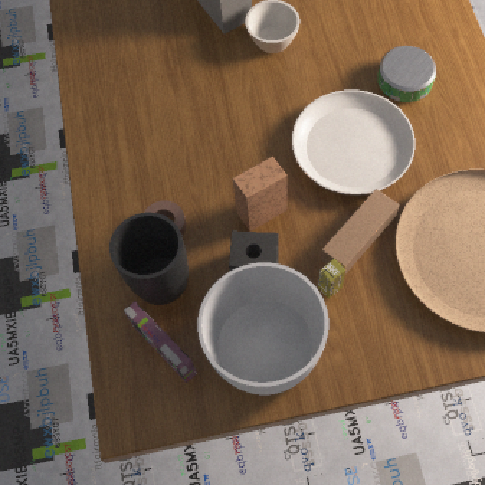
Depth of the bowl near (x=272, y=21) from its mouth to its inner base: 38 mm
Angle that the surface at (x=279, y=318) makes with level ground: 0°
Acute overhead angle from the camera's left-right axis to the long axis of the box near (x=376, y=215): 49°
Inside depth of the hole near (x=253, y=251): 25 mm
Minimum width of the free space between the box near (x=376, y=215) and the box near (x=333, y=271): 10 mm
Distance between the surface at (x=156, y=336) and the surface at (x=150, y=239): 139 mm
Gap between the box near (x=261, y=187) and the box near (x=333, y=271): 118 mm
